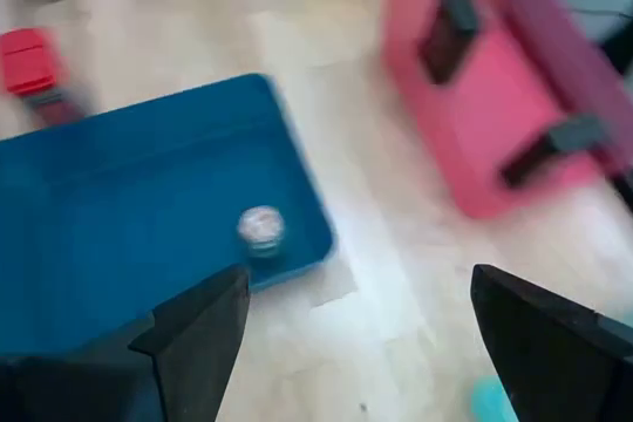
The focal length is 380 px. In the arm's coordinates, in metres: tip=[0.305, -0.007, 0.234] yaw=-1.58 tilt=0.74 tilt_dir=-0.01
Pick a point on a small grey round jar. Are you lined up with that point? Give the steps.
Small grey round jar: at (260, 229)
Going straight down, the gripper lands at: (338, 336)
Offset right in the image ~ -0.063 m
Offset up in the image ~ 0.076 m
Image right, in the arm's axes = (cos(yaw), sin(yaw)) = (cos(-1.58), sin(-1.58)) = (-0.009, -1.000)
Image up, in the arm's axes = (-sin(yaw), cos(yaw)) = (1.000, -0.009)
Move = offset right * image right + offset up * image up = -0.063 * (-0.009, -1.000) + 0.076 * (1.000, -0.009) = (0.077, 0.062) m
Target = tip + move = (0.305, -0.007) + (0.077, 0.062) = (0.382, 0.055) m
Length of the move = sqrt(0.077**2 + 0.062**2) = 0.099 m
Lined up (within 0.02 m)? 0.099 >= 0.02, so no
